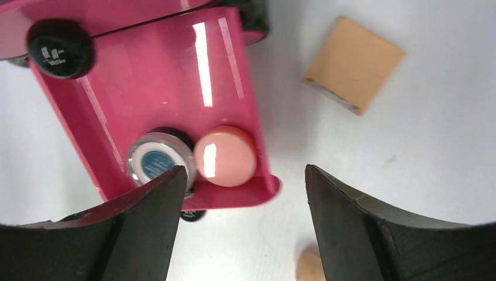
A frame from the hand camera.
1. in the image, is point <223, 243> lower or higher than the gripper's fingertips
lower
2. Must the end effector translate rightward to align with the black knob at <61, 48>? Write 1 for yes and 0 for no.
0
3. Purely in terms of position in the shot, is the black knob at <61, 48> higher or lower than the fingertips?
higher
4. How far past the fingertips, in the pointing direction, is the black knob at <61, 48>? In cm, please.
3.1 centimetres
